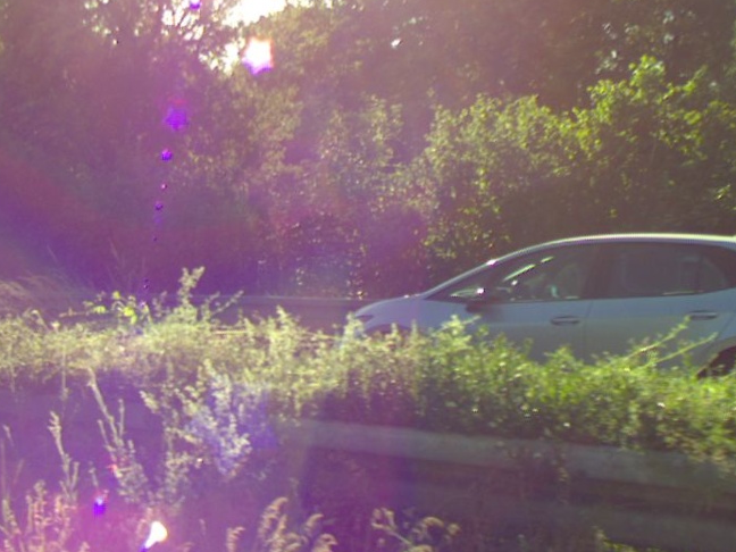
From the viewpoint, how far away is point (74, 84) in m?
32.4

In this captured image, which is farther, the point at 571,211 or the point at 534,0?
the point at 534,0

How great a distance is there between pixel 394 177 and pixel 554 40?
768 inches

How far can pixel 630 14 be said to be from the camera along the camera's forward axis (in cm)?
3920

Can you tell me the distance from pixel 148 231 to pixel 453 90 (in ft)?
67.2

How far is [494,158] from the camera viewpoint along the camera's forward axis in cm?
2058

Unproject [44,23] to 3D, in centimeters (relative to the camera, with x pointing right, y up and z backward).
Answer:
(-830, 635, -2817)

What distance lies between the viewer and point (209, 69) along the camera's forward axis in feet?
124

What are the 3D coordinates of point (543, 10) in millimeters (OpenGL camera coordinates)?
(5764, 8763, -40297)

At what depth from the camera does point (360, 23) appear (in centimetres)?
4961

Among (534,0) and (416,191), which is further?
(534,0)

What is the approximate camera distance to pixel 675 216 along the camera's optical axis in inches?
714

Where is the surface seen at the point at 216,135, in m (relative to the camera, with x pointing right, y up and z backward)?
(-5.09, 4.58, -37.70)

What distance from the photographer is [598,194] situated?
18896mm

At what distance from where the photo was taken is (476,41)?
1620 inches

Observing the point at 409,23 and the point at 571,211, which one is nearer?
the point at 571,211

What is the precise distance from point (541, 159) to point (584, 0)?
23.4m

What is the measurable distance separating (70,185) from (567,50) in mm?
20462

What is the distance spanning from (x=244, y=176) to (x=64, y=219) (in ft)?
33.0

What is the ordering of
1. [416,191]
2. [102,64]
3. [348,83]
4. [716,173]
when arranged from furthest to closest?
1. [348,83]
2. [102,64]
3. [416,191]
4. [716,173]

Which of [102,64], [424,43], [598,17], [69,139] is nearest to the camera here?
[69,139]

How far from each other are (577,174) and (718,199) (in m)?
2.60

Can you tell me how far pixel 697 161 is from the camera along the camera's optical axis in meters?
18.6
